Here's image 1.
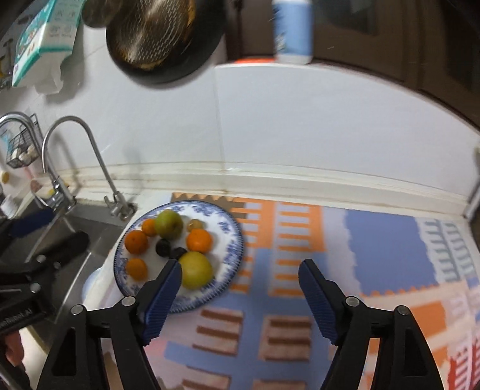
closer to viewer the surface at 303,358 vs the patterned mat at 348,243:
the surface at 303,358
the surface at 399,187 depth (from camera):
31.8cm
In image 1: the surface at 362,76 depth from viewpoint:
23.0cm
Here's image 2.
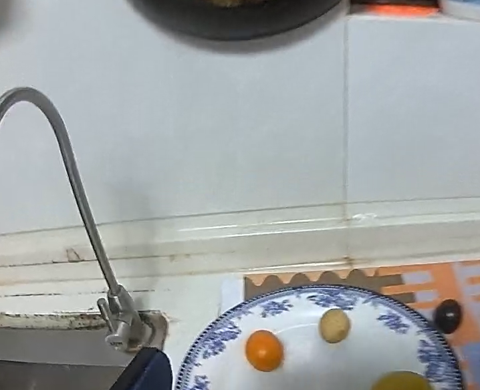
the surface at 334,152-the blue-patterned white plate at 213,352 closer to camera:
the blue-patterned white plate at 213,352
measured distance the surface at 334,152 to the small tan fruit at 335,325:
15.9cm
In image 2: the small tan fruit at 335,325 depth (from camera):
31.3cm
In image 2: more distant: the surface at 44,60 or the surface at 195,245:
the surface at 195,245
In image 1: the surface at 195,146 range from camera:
36.6cm
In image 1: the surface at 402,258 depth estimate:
23.9cm
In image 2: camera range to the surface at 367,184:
38.8cm
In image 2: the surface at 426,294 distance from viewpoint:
35.0cm
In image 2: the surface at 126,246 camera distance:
43.0cm
